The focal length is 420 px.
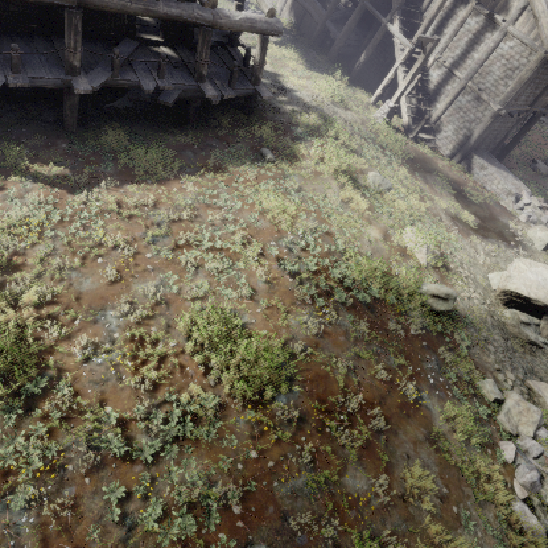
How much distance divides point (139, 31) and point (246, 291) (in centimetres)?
1108

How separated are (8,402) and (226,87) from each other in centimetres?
1209

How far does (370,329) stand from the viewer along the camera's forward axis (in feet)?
34.2

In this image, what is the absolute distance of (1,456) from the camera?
6530mm

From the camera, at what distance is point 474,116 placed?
2174 centimetres

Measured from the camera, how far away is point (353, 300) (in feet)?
35.5

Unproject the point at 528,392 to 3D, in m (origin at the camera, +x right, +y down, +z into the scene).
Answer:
(6.91, 3.16, 12.06)

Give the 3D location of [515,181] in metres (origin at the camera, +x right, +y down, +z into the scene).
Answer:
(12.82, -5.00, 22.53)

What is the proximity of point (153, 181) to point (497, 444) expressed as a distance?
10.9 m

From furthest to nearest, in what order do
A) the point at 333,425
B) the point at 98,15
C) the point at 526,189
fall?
the point at 526,189, the point at 98,15, the point at 333,425

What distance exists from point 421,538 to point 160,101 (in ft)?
42.8

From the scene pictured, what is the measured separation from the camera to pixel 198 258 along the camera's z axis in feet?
33.8

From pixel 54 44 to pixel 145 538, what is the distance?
12.9m

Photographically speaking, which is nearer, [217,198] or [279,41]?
[217,198]

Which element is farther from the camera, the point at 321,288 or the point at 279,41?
the point at 279,41

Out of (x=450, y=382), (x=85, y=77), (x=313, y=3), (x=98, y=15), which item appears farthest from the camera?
(x=313, y=3)

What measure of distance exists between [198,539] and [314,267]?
20.7 feet

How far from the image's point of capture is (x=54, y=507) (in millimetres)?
6302

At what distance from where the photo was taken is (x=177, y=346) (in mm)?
8755

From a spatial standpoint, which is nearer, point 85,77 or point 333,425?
point 333,425

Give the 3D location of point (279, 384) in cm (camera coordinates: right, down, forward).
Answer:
(9, 215, 859)

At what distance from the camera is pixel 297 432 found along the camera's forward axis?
8.12 metres

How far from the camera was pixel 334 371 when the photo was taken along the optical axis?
8966 mm
